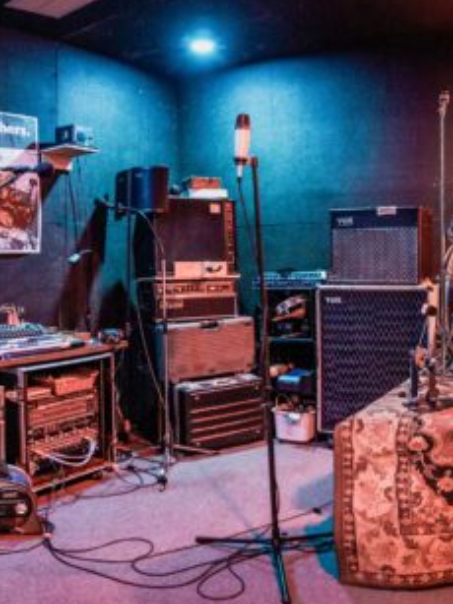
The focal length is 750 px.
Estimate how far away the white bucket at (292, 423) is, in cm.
497.3
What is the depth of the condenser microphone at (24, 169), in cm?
355.7
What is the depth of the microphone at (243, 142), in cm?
282.6
